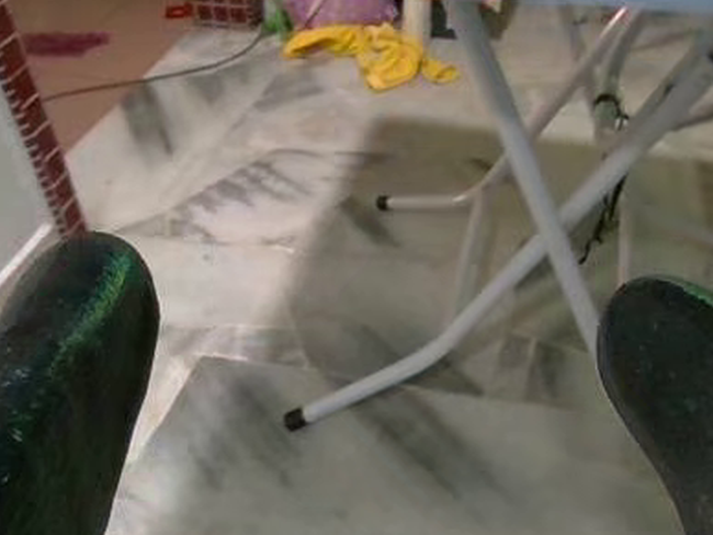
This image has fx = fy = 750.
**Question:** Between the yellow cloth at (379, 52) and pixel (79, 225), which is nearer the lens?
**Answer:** Should be pixel (79, 225).

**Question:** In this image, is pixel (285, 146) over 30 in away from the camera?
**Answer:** Yes

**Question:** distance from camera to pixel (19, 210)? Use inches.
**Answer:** 44.4 in or so.

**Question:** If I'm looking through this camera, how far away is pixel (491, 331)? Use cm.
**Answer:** That's 109.1 cm.

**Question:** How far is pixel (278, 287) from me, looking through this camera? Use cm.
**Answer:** 117.9 cm or so.

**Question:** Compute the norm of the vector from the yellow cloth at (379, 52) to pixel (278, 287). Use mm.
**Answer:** ~693 mm

